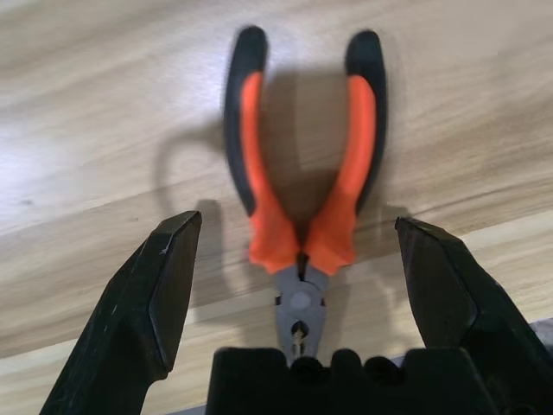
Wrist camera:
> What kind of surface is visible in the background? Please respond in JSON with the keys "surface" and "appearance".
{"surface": "wood-grain surface", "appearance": "light brown or beige with visible grain"}
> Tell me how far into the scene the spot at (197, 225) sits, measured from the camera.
about 5.0 in
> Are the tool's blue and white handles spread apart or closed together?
Spread apart, but they are orange and black.
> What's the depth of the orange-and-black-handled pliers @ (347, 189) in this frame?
about 4.7 in
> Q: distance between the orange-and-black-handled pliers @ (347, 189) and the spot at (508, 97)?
about 2.8 in
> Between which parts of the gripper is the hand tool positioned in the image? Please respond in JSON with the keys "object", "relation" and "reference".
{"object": "pliers", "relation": "between", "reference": "the two black gripper fingers"}
